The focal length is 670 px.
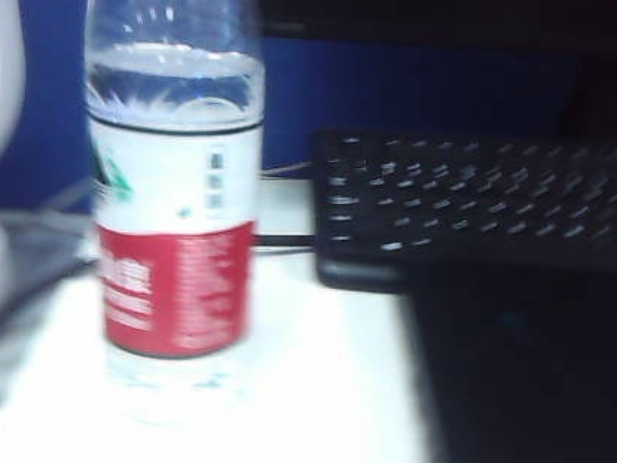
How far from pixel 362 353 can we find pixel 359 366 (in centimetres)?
1.2

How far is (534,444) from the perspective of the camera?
26.5 cm

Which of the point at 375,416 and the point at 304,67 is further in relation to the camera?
the point at 304,67

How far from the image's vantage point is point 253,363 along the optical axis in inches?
12.87

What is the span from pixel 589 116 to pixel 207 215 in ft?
1.32

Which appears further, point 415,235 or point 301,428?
point 415,235

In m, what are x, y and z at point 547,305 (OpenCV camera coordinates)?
(0.133, 0.041, 0.374)

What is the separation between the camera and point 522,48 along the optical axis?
1.544 feet

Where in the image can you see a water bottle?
(173, 157)

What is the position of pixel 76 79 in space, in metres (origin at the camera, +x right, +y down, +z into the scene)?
(-0.191, -0.125, 0.568)

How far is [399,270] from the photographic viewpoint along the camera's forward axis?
40.2cm

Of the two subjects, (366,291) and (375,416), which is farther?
(366,291)

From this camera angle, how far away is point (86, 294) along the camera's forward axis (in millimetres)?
378

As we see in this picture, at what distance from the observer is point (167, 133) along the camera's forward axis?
0.759 feet

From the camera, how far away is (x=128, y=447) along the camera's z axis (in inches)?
10.42

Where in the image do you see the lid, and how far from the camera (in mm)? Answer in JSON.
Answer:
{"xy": [604, 439], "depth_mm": 271}

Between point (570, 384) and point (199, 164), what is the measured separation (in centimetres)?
19.5

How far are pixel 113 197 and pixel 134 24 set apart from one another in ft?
0.20

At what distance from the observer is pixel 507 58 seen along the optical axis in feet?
1.96
